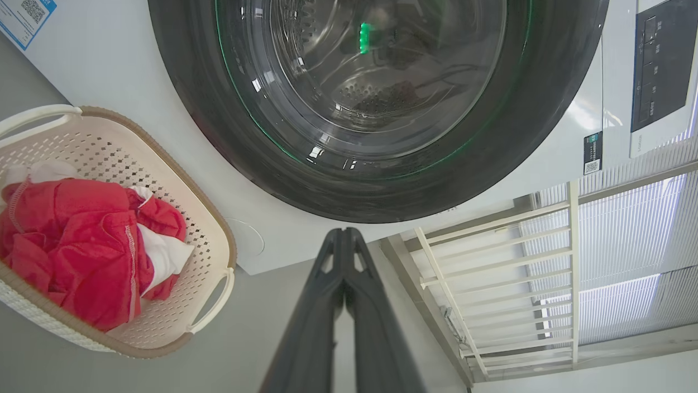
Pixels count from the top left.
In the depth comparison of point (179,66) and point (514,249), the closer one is point (179,66).
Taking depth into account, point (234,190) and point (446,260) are 162 cm apart.
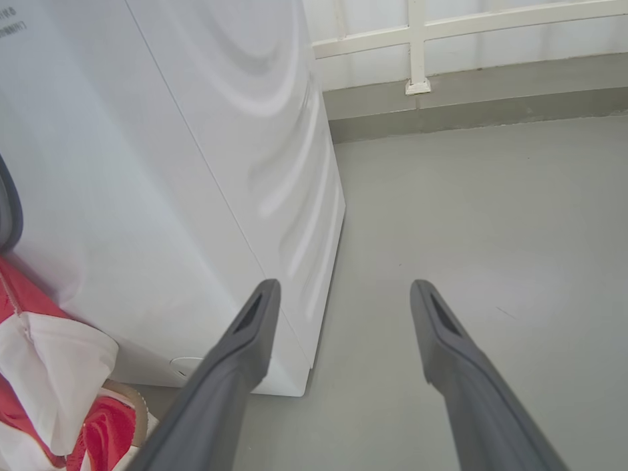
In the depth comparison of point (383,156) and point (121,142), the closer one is point (121,142).
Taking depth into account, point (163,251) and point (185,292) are 5 cm apart.
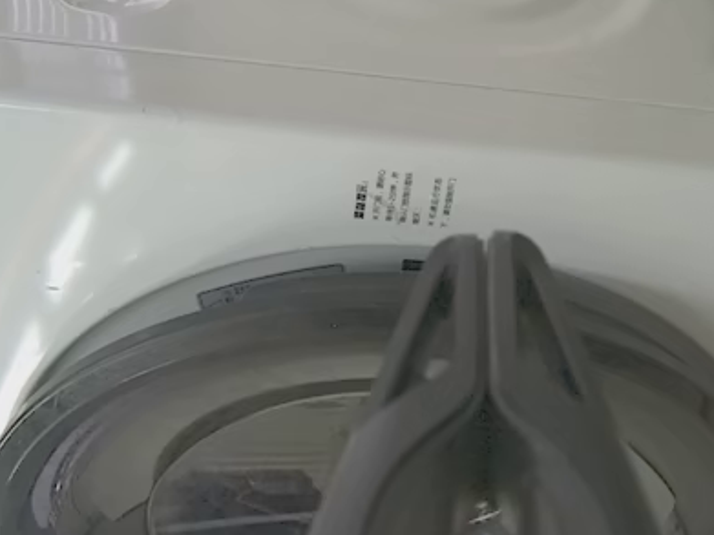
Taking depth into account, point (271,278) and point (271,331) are 3 cm apart.
